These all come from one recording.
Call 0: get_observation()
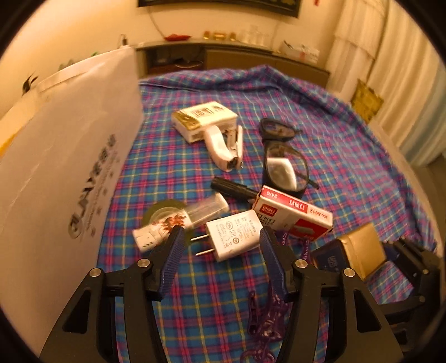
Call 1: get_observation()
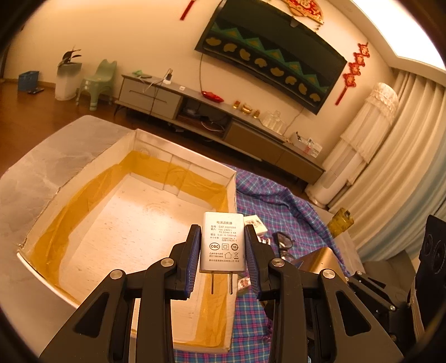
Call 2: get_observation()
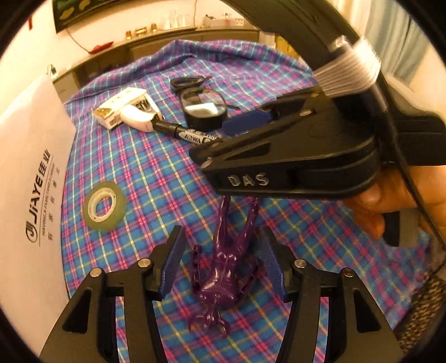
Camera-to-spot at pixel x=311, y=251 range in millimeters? 117mm
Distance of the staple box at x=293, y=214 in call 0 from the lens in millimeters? 126mm
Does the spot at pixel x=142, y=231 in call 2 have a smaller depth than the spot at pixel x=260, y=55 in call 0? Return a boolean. true
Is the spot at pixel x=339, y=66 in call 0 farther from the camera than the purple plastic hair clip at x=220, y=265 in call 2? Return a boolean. true
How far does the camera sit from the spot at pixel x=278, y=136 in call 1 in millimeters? 1542mm
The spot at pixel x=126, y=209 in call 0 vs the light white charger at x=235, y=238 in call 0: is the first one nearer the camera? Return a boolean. false
